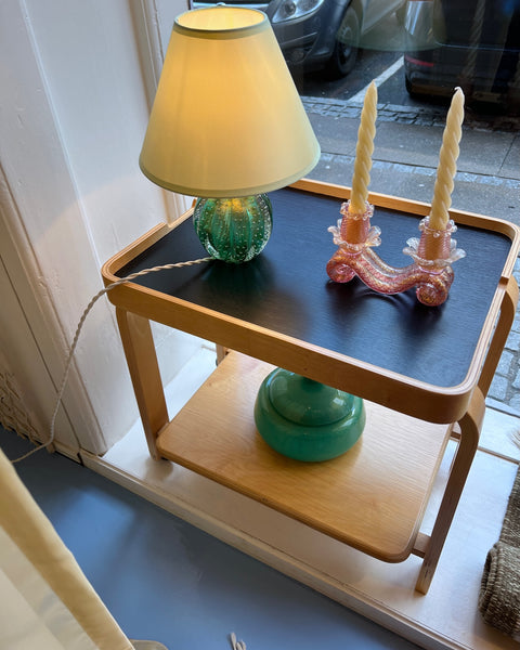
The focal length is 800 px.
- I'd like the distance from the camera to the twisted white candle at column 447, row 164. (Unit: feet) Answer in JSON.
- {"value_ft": 3.7}
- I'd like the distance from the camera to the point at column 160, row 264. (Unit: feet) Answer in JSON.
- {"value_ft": 4.5}
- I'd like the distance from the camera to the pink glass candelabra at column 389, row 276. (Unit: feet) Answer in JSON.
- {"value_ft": 4.2}
